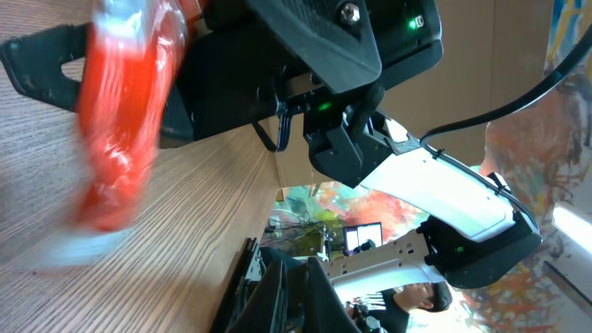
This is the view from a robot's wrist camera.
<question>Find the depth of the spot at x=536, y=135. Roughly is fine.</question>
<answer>221 centimetres</answer>
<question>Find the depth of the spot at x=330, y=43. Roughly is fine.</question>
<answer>9 centimetres</answer>
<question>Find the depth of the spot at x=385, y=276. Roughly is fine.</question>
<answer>41 centimetres</answer>
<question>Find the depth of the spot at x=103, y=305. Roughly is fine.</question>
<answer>26 centimetres</answer>
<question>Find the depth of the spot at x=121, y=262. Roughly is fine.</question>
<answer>29 centimetres</answer>
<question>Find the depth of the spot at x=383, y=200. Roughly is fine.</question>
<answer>235 centimetres</answer>
